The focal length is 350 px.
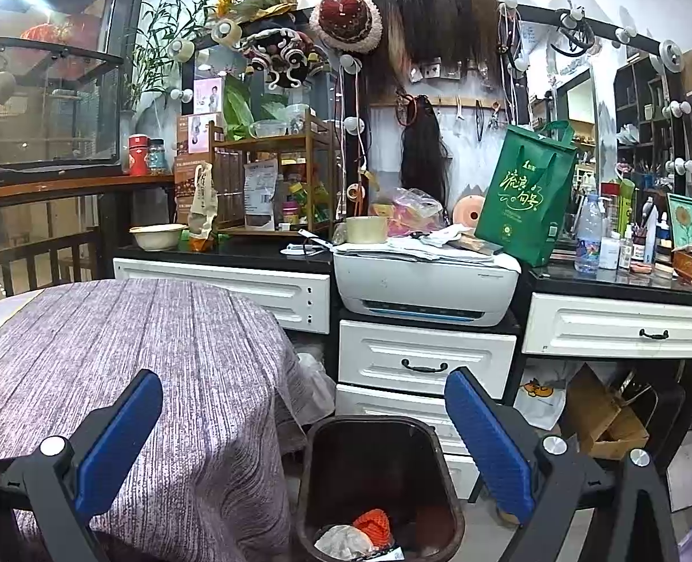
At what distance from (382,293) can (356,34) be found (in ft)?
2.56

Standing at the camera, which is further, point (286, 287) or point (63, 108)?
point (63, 108)

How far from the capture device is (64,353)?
1.245ft

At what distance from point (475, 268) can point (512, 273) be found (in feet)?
0.27

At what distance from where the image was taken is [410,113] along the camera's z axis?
3.325 ft

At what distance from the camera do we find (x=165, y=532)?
0.20m

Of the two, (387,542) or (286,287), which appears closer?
(387,542)

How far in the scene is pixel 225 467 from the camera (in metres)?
0.27

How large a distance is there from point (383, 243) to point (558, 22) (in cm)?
102.8

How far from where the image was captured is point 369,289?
2.582 ft

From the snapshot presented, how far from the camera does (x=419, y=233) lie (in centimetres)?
89.2

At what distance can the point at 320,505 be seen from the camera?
0.59 m

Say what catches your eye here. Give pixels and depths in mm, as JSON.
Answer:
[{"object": "flat white scrap", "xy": [387, 554], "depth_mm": 466}, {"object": "dark brown rectangular trash bin", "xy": [381, 482], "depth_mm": 595}]

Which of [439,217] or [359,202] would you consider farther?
[359,202]

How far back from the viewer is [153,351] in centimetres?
42.5

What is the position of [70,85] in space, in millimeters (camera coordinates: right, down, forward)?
(-1182, -870, 1009)

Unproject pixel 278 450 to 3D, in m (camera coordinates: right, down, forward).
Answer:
(-0.072, 0.192, 0.362)

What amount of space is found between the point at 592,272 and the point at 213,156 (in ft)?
3.73
